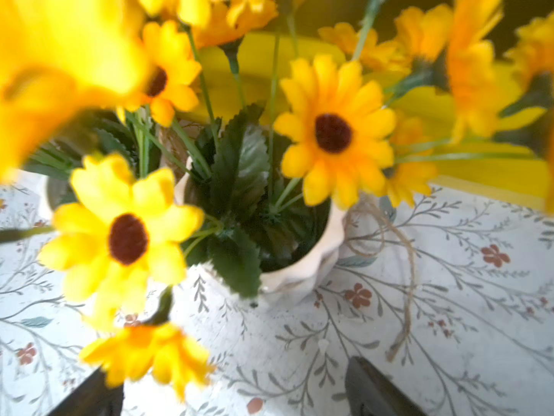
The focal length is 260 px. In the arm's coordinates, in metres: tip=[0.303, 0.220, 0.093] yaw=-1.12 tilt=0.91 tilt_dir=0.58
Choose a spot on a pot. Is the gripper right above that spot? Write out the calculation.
Pot: pixel (305, 271)
Where the gripper would land: (262, 366)
Error right in the image ≈ 0.026 m
Error up in the image ≈ 0.036 m
Image right, in the arm's axes = (cos(yaw), sin(yaw)) = (cos(-1.12), sin(-1.12)) = (0.436, -0.900)
Image up, in the arm's axes = (-sin(yaw), cos(yaw)) = (0.900, 0.436)
Move = error right * image right + error up * image up = 0.026 * (0.436, -0.900) + 0.036 * (0.900, 0.436) = (0.044, -0.008) m
New position = tip + move = (0.303, 0.220) + (0.044, -0.008) = (0.347, 0.212) m
Distance to move = sqrt(0.044^2 + (-0.008)^2) = 0.045 m
Lined up (within 0.02 m)? 0.045 >= 0.02, so no
